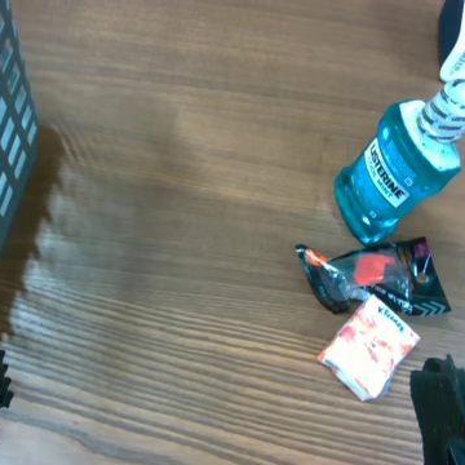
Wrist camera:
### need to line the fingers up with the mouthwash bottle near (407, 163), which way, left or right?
right

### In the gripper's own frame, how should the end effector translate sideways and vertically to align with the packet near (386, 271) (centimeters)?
16.1 to the right, 12.6 down

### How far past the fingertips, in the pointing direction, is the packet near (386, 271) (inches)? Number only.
10.1

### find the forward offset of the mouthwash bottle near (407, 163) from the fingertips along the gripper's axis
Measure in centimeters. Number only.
23.7

